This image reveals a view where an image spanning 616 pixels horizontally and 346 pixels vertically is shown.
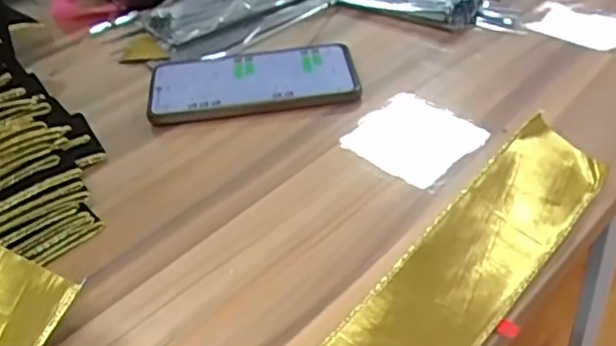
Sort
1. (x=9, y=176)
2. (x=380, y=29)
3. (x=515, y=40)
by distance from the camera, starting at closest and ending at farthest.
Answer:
(x=9, y=176), (x=515, y=40), (x=380, y=29)

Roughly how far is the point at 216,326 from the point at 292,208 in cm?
9.0

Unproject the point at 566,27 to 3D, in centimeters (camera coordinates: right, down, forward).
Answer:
(27.9, -15.7, 66.0)

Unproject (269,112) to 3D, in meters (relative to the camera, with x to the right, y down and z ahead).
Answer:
(-0.029, -0.046, 0.469)

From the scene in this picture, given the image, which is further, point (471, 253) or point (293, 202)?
point (293, 202)

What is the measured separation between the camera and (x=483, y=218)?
1.150 feet

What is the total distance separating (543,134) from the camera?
38.6 cm

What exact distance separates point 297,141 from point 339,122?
0.117 feet

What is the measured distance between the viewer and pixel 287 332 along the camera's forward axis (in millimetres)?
329

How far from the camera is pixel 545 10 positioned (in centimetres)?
62.9

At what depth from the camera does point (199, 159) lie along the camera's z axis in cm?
44.7

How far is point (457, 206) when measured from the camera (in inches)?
14.13

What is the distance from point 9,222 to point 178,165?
11.9 cm

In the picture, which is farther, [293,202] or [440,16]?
[440,16]

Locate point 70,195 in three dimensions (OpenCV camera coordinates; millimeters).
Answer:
(-152, 15, 391)

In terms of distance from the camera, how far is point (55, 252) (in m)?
0.378

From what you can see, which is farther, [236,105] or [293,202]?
[236,105]

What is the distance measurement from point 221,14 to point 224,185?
0.232 metres

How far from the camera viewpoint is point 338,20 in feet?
2.028

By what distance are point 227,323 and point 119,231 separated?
0.109 meters

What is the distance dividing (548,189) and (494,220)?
45 millimetres

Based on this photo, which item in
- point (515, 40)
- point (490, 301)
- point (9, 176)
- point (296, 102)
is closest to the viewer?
point (490, 301)

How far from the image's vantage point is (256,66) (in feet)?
1.707
